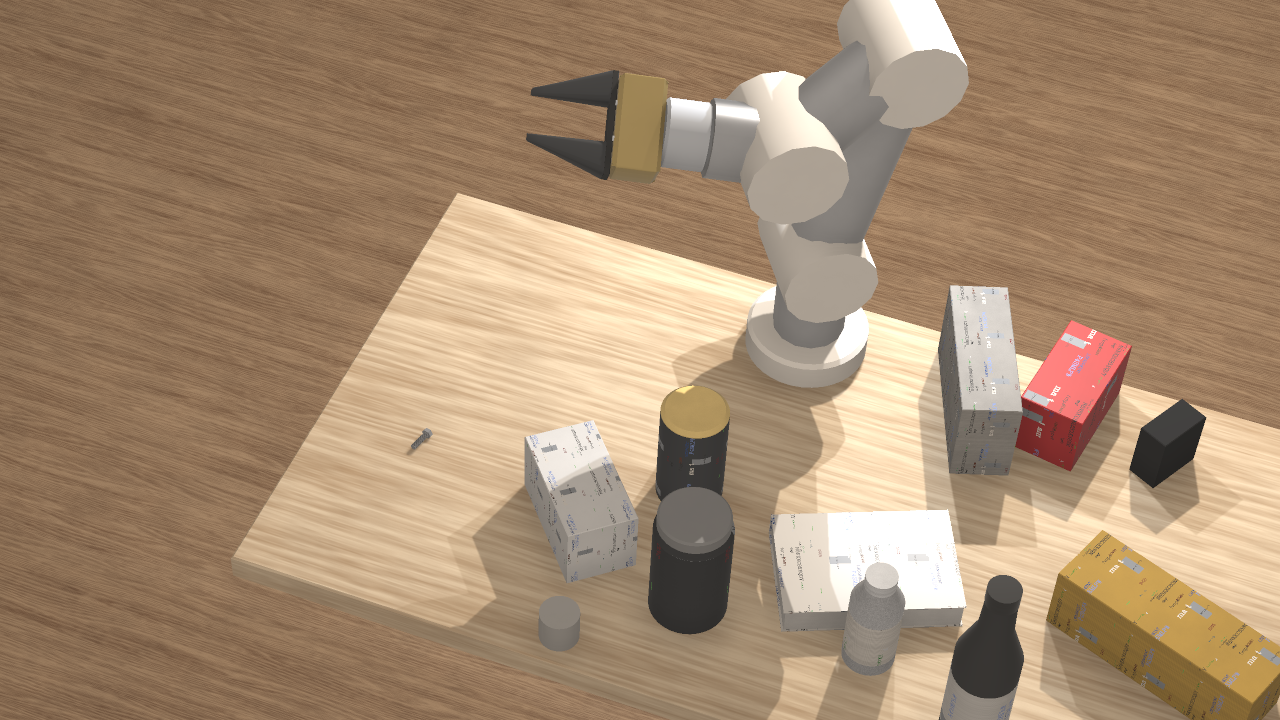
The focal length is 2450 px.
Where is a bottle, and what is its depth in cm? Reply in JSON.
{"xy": [987, 658], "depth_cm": 208.3}
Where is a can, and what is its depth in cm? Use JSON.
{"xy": [692, 440], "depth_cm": 229.7}
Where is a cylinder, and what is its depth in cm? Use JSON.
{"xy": [559, 623], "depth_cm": 224.7}
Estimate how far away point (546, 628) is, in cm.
224.9
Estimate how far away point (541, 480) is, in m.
2.321
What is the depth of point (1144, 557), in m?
2.275
